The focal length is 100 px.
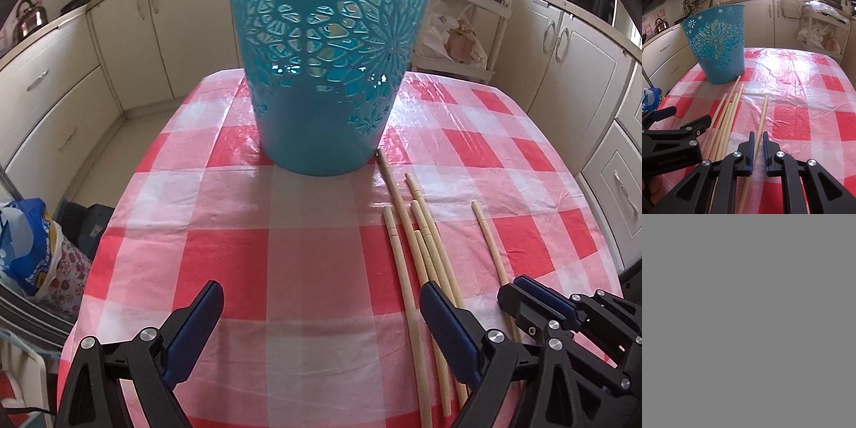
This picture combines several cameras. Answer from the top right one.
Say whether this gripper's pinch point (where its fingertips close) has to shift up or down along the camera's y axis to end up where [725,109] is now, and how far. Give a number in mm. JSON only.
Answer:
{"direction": "up", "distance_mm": 37}

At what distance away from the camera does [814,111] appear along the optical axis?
0.136 meters

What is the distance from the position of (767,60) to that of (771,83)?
0.334 feet

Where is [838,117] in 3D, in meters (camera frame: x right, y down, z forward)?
(0.146, 0.017, 0.118)

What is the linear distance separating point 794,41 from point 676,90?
0.982m

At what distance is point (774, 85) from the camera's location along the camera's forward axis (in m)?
0.185

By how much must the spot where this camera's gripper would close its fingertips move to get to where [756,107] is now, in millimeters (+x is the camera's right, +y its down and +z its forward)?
(-3, -41, 32)

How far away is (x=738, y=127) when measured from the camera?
141 mm

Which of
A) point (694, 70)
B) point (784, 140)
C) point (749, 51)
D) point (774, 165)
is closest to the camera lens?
point (774, 165)

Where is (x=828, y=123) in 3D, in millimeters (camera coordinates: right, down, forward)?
(119, 24, 118)

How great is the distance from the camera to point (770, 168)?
6.4 centimetres

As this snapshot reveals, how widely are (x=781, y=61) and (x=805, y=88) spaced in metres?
0.114

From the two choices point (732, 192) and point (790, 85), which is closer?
point (732, 192)

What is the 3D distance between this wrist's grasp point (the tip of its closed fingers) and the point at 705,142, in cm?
7.9

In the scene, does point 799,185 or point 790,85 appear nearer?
point 799,185

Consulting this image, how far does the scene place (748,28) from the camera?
77.6cm

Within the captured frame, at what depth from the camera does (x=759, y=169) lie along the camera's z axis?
0.329 feet

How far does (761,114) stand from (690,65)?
1.462 metres

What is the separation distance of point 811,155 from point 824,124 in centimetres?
5.4

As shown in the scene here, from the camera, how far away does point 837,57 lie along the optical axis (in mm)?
495

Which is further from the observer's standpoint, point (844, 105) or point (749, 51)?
point (749, 51)

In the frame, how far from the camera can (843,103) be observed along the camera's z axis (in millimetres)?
131

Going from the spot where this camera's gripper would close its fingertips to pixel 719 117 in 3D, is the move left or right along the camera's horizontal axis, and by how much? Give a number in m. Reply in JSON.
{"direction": "left", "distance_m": 0.060}

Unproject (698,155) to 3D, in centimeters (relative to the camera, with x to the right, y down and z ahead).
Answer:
(-4.5, 4.0, 7.2)

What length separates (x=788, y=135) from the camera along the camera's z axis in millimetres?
121

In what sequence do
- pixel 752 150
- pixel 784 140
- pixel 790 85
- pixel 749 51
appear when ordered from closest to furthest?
pixel 752 150 → pixel 784 140 → pixel 790 85 → pixel 749 51

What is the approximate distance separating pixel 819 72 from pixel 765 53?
0.557 feet
